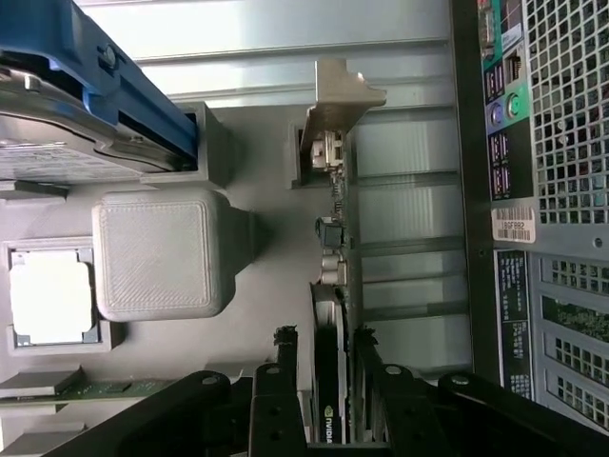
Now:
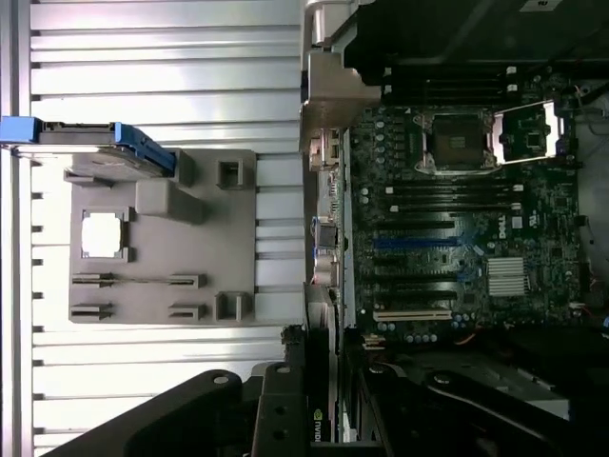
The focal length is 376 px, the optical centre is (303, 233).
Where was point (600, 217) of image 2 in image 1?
out of view
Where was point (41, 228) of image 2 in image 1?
out of view
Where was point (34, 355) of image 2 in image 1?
out of view
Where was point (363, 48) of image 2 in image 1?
out of view
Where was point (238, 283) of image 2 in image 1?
hidden
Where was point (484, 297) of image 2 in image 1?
out of view
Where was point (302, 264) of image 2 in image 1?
[456, 327]
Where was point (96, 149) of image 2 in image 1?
out of view
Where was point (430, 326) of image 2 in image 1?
out of view
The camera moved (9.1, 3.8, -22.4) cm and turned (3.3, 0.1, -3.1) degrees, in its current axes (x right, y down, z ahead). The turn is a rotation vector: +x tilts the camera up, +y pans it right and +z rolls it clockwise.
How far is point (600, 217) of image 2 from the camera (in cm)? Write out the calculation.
Same point in image 1: out of view, so can't triangulate
Depth ≈ 45.1 cm
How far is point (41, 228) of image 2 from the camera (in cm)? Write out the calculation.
Same point in image 1: out of view, so can't triangulate
Depth ≈ 45.1 cm
